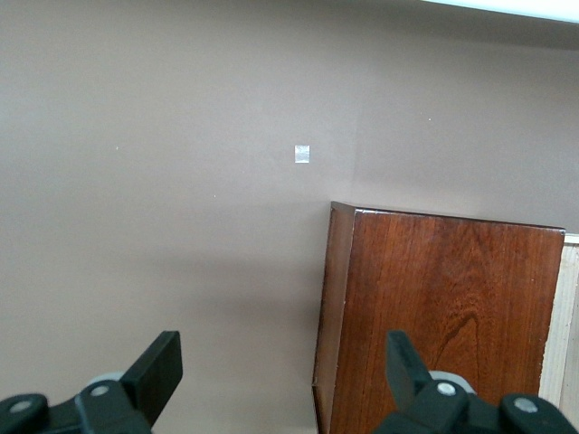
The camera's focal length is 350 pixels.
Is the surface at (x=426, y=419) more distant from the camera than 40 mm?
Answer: Yes.
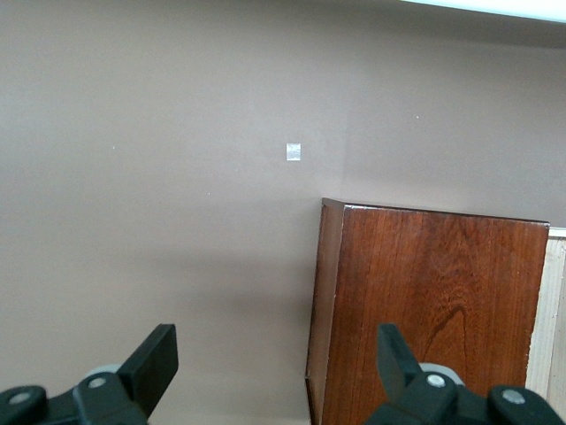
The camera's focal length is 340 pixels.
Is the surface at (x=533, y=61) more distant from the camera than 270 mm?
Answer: Yes.
